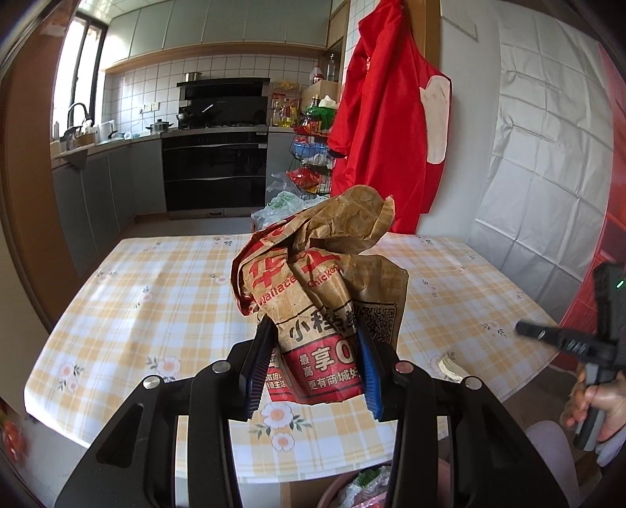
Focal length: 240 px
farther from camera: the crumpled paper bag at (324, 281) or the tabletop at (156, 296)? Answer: the tabletop
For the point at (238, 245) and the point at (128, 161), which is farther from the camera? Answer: the point at (128, 161)
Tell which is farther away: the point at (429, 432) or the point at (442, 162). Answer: the point at (442, 162)
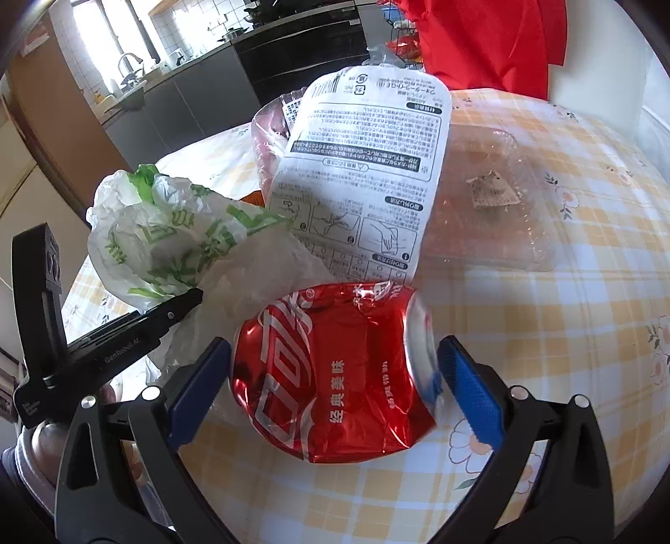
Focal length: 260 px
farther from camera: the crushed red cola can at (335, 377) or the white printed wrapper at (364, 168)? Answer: the white printed wrapper
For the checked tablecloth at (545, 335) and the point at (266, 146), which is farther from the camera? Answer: the point at (266, 146)
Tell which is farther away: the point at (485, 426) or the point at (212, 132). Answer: the point at (212, 132)
